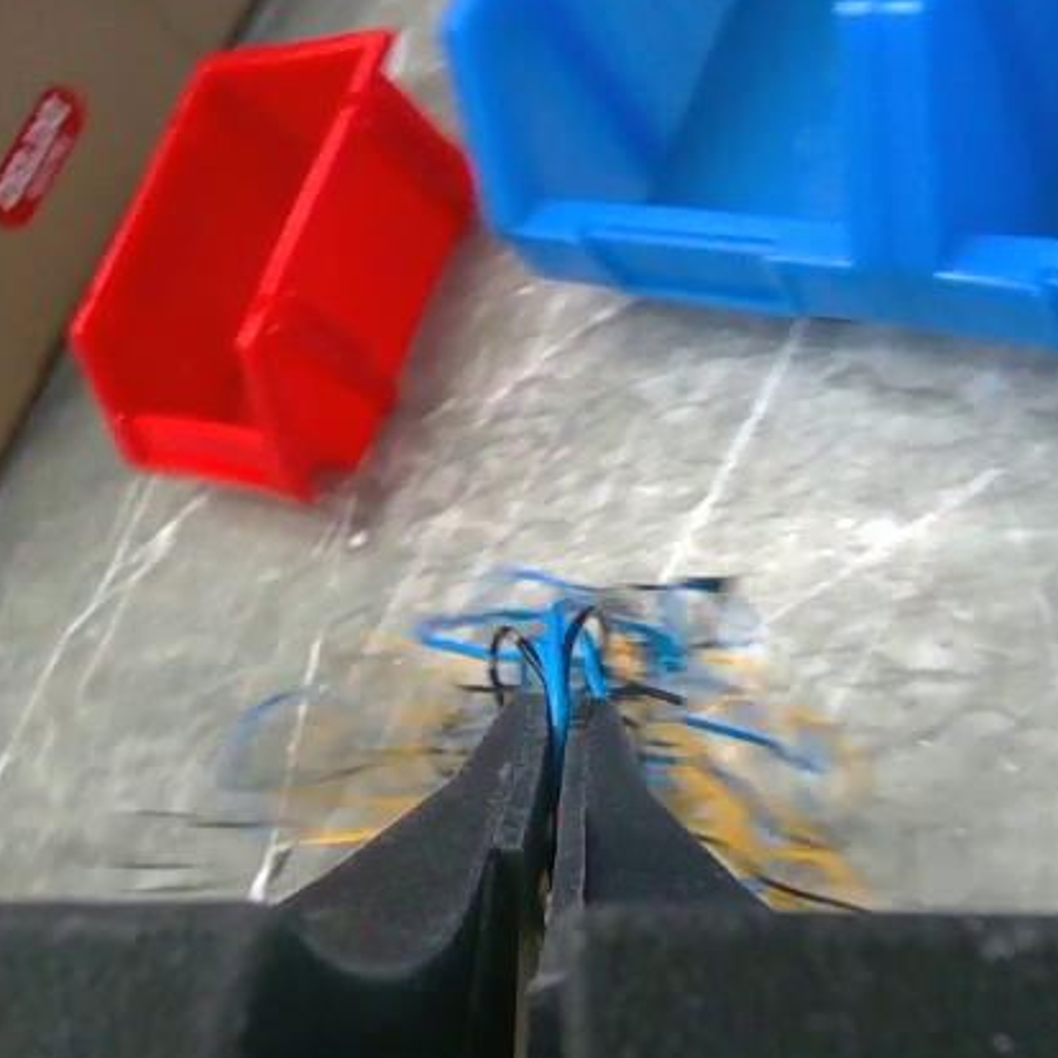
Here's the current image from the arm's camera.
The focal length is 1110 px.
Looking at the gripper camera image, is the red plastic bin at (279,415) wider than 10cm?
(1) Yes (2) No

(1)

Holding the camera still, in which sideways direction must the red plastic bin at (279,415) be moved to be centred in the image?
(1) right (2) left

(1)

